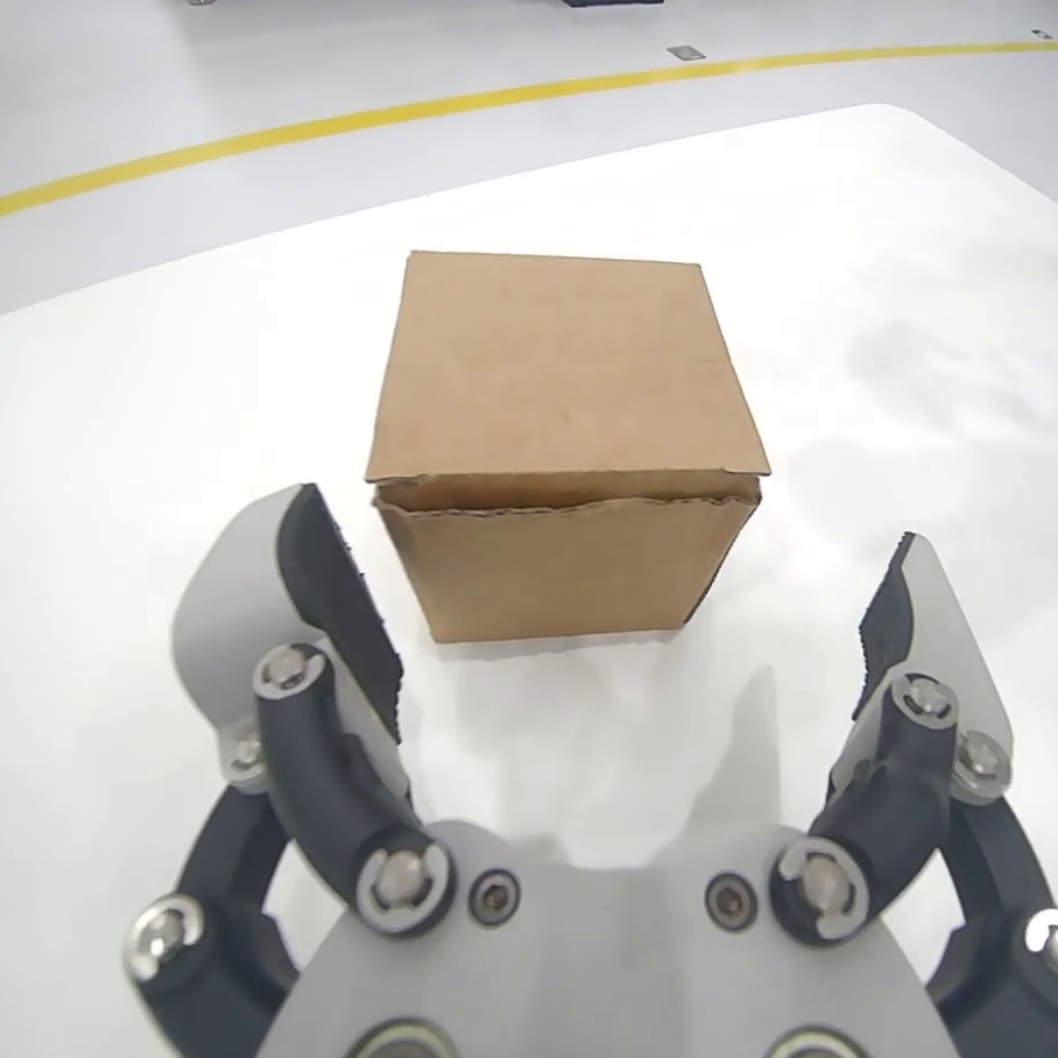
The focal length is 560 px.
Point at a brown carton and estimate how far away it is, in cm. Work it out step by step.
Pixel: (566, 466)
Endpoints: (373, 445), (765, 458)
Size in the image = sqrt((765 - 373)^2 + (458 - 445)^2) = 392 px
True size: about 7.5 cm
Depth = focal length * true size / size in the image = 560 * 7.5 / 392 = 10.7 cm
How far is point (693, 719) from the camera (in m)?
0.177
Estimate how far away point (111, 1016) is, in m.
0.121
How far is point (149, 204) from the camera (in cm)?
124.4
